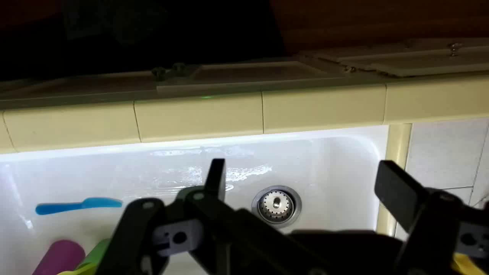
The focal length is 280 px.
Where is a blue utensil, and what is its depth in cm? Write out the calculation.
Pixel: (44, 208)
Endpoints: (35, 209), (120, 200)
Size in pixels = √((120 − 35)² + (209 − 200)²) = 85 px
Actual size ≈ 17.2 cm
Depth = focal length × actual size ÷ size in pixels = 280 × 17.2 ÷ 85 = 56.7 cm
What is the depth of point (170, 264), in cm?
65.1
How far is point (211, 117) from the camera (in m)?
0.34
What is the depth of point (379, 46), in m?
0.57
